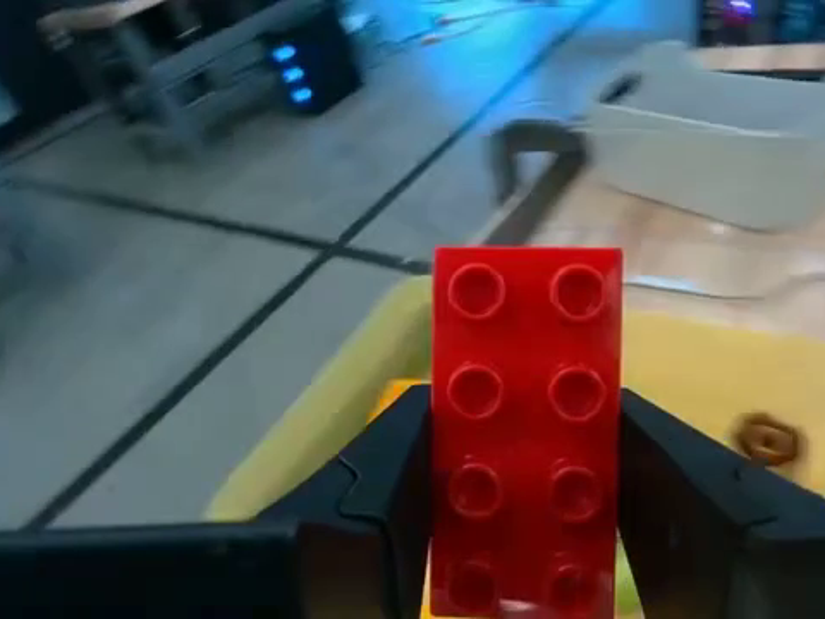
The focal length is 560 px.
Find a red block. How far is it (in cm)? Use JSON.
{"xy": [528, 300], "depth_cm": 9.0}
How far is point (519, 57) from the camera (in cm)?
331.4
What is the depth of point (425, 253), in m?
2.05
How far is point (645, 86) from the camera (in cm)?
51.5
